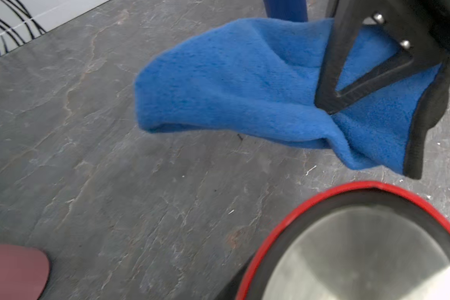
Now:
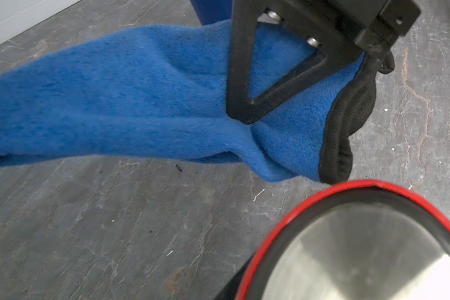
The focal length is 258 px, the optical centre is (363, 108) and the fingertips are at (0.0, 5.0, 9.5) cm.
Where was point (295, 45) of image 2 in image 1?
[383, 45]
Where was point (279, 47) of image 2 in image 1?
[370, 46]
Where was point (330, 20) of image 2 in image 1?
[427, 26]
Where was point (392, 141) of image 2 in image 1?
[438, 136]
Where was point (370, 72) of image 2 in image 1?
[449, 76]
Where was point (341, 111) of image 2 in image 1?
[427, 110]
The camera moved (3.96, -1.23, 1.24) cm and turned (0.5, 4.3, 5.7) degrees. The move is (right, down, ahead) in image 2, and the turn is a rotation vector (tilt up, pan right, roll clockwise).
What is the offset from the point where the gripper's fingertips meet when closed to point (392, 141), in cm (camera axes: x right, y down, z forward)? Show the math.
In image 1: (438, 136)
Lens distortion: small
Corrected for the turn = (438, 136) rotated by (-0.5, -4.3, -5.7) degrees = (420, 131)
Disparity in x = 420 - 392 = 28 px
Pixels from centre = 420 - 363 = 57 px
Depth = (focal length × move right - pixels from centre × move ahead) / disparity = (258 × 3.96 - 57 × 1.24) / 28 = (1021.68 - 70.68) / 28 = 951 / 28 = 34.0 cm
Right of the camera ≈ 3.8 cm
Down from the camera ≈ 4.1 cm
Offset = (right, down, depth) - fingertips = (3.8, 4.1, 34.0) - (0.0, 5.0, 9.5) = (3.8, -0.9, 24.5) cm
Between the fingers? no
